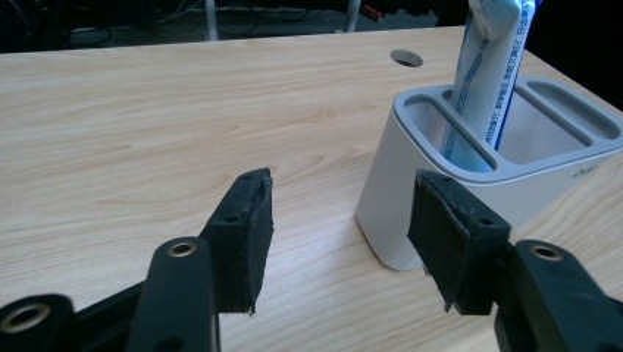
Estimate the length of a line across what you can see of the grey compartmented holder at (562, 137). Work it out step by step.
Real size: about 17.3 cm
Edges: (360, 199), (596, 105)
Apparent size = sqrt((596 - 360)^2 + (199 - 105)^2) = 254 px
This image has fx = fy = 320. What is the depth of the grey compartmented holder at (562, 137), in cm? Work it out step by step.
Distance from the camera = focal length * real size / apparent size = 320 * 17.3 / 254 = 21.8 cm
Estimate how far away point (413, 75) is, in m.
0.437
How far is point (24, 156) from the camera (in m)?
0.262
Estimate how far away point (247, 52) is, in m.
0.415
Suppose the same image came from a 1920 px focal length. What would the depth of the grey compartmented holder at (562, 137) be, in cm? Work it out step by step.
Distance from the camera = focal length * real size / apparent size = 1920 * 17.3 / 254 = 130.8 cm
